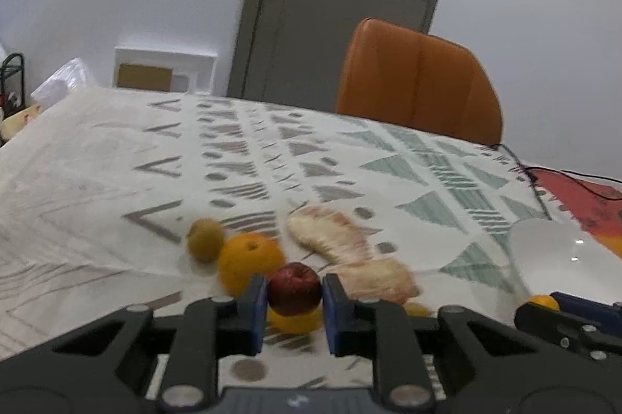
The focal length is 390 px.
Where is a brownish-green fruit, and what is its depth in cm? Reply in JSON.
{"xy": [206, 240], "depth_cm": 23.4}
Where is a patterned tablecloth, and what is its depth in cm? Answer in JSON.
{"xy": [40, 208], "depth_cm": 23.4}
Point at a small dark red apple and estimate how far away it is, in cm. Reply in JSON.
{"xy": [294, 286], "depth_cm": 13.8}
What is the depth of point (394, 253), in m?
0.292
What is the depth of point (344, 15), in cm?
159.8
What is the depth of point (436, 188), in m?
0.415
